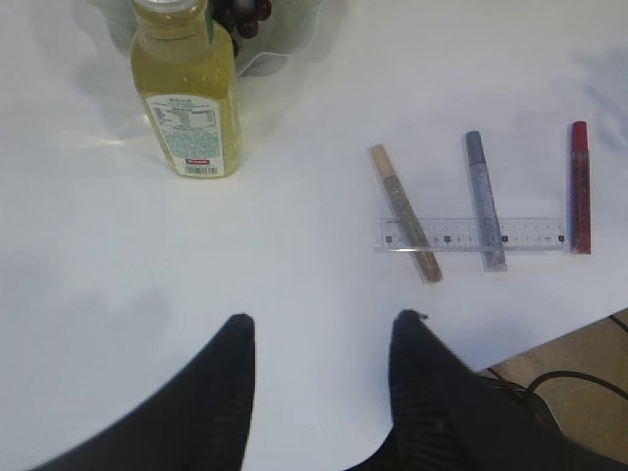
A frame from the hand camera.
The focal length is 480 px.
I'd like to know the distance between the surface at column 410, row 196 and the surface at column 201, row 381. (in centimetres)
About 35.9cm
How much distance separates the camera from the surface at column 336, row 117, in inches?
About 17.5in
